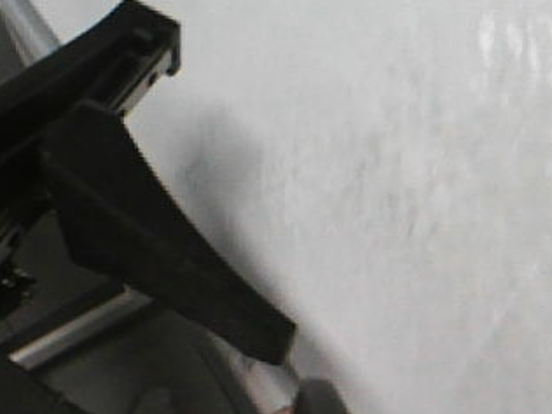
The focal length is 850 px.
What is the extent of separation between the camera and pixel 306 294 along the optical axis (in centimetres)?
28.6

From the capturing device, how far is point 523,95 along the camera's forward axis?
0.762 feet

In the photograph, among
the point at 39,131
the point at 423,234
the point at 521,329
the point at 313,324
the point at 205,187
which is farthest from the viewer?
the point at 205,187

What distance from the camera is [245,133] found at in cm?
31.9

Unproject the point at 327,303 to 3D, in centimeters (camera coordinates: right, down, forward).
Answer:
(1.7, 3.1, 27.8)

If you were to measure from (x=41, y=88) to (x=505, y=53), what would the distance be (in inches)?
4.88

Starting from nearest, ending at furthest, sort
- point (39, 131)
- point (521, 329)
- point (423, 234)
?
point (39, 131), point (521, 329), point (423, 234)

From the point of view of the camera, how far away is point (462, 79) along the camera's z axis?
0.247 metres

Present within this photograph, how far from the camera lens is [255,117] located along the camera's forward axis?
31.5 cm

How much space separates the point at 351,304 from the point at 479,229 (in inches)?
2.01

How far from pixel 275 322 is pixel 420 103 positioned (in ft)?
0.301

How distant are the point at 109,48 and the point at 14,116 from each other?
0.036 metres

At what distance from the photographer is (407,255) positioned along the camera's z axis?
0.255 m

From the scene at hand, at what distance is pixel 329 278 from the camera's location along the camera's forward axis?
27.9cm

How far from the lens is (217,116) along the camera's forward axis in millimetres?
333

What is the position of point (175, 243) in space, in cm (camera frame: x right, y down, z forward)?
(-2.3, 0.8, 19.2)

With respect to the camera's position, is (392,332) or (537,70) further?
(392,332)

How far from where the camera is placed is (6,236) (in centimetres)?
21.4

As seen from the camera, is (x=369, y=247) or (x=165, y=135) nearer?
(x=369, y=247)

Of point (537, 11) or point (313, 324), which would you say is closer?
point (537, 11)

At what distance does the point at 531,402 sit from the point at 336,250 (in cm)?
7.9

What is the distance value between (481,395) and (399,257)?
0.152 feet

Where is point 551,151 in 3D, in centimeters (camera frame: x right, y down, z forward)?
(7.0, -1.4, 22.6)
